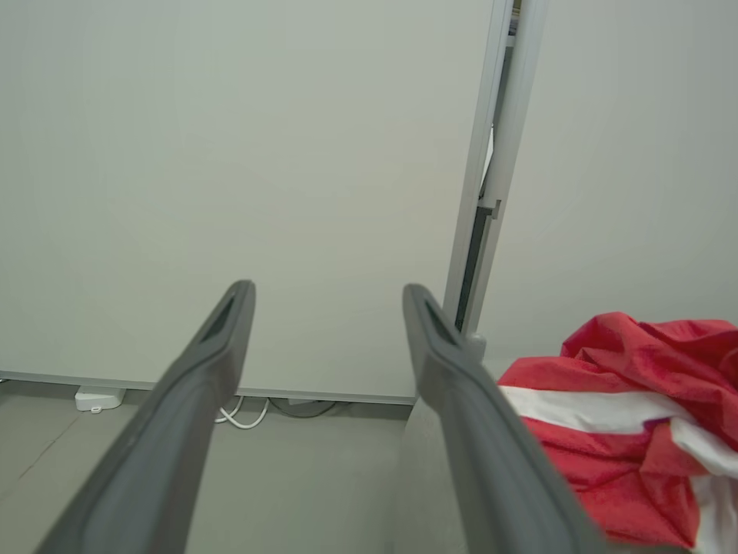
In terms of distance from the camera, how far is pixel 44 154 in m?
0.580

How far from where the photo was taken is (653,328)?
28.4 centimetres

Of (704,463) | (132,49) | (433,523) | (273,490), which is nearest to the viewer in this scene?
(704,463)

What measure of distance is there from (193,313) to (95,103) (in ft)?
1.304

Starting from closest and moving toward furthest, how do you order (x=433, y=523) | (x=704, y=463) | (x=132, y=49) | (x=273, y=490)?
(x=704, y=463) < (x=433, y=523) < (x=132, y=49) < (x=273, y=490)

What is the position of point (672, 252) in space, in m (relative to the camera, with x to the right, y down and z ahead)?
(0.549, -0.044, 0.719)

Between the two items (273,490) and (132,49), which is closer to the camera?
(132,49)

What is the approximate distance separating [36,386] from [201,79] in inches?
32.34

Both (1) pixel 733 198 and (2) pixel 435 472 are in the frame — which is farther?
(1) pixel 733 198

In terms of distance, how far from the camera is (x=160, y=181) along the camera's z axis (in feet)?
2.013

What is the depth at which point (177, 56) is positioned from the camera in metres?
0.546

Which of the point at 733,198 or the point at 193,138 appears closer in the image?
the point at 193,138

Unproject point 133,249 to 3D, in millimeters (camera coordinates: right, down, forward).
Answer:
(-435, -51, 653)

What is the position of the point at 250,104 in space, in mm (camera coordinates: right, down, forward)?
(-190, -276, 581)

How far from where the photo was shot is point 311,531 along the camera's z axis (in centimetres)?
60.1

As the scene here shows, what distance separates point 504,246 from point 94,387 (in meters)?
0.910

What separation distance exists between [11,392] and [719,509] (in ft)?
3.904

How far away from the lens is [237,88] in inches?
22.47

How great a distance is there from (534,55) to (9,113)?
85.2 centimetres

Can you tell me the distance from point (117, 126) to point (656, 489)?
0.778 metres

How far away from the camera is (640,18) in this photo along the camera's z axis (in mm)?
570

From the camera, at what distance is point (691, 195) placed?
680 millimetres

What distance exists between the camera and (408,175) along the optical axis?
64.1 centimetres
